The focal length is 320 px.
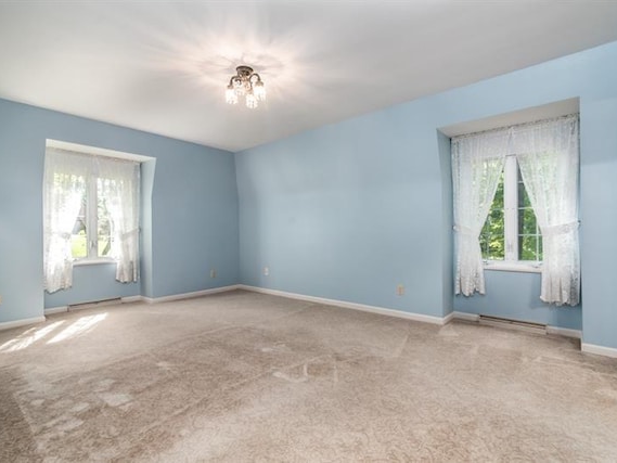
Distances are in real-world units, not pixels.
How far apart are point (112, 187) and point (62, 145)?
2.72 feet

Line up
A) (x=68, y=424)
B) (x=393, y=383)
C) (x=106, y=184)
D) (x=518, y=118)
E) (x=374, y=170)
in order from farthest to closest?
(x=106, y=184) → (x=374, y=170) → (x=518, y=118) → (x=393, y=383) → (x=68, y=424)

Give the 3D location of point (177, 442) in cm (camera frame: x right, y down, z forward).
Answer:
(-69, 112, 171)

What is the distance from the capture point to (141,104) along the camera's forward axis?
375 centimetres

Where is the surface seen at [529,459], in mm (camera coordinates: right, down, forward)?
(1073, 1103, 1483)

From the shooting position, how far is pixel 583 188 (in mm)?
2675

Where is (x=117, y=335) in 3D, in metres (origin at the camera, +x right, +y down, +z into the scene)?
(-2.03, 1.11, 3.49)

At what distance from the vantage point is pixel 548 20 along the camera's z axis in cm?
217

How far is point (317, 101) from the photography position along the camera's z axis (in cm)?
360

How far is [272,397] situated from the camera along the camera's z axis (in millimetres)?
2134

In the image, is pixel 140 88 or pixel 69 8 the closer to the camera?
pixel 69 8

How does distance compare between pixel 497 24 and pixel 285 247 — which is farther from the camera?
pixel 285 247

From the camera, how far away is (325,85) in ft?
10.4

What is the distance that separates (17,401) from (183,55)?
109 inches

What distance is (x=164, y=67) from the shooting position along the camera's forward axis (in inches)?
113

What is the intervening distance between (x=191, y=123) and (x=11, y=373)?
10.6ft

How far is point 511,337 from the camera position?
123 inches

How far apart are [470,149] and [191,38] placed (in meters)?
3.11

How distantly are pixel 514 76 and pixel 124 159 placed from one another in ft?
17.3

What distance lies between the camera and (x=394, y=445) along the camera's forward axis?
1623mm

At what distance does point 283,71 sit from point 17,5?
182 centimetres

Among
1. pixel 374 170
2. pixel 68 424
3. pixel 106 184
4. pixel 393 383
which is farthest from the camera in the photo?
pixel 106 184

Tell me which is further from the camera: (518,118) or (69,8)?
(518,118)
